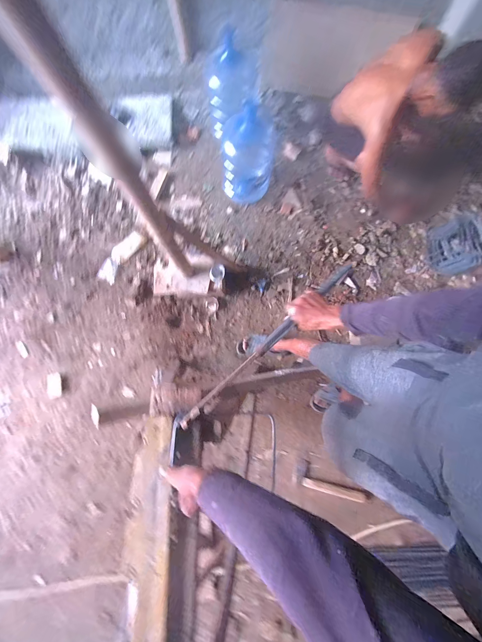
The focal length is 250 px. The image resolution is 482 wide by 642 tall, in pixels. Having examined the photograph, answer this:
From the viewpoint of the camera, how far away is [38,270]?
1501mm

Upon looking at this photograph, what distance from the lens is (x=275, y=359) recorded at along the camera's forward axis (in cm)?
138.9

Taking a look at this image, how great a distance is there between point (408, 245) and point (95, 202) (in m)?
1.992

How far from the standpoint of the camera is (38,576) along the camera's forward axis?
48.02 inches

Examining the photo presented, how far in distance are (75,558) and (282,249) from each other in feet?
6.365

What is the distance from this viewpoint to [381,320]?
479mm

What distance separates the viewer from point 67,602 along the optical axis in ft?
3.860

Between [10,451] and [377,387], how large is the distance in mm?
1748

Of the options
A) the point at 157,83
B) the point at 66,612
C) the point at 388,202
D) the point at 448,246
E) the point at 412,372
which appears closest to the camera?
the point at 412,372

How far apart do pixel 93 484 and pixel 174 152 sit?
2076 mm

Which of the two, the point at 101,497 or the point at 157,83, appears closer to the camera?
the point at 101,497

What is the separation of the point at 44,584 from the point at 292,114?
117.26 inches

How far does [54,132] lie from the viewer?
1794mm

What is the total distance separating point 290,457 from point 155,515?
0.951 metres

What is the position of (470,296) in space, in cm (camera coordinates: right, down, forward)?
(35.2, -3.8, 38.6)

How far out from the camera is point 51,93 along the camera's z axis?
184.1 cm

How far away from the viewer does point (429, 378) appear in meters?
0.463

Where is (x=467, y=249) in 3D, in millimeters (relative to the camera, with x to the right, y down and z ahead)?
(1325, -417, 1472)

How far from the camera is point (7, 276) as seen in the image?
60.41 inches

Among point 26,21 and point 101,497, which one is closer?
point 101,497

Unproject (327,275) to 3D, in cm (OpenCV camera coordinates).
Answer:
(53.2, -28.2, 154.8)

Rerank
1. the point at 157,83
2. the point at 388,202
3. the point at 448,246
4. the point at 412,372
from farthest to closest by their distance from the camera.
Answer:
the point at 157,83 → the point at 388,202 → the point at 448,246 → the point at 412,372

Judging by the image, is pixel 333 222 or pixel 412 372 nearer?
pixel 412 372
